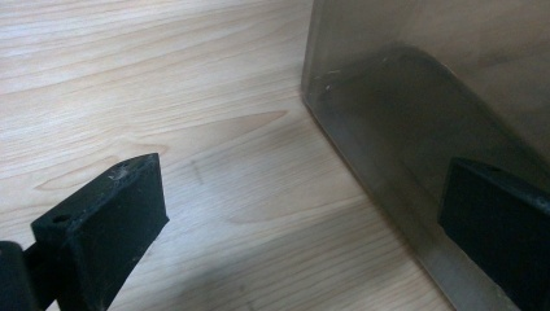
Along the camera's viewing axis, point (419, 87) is 0.090 m out.
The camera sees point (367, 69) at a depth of 0.106 m.
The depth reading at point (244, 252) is 0.132 m.
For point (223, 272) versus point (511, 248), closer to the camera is point (511, 248).
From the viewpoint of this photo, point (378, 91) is 0.106 m away.
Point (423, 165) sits 0.101 m from the camera.
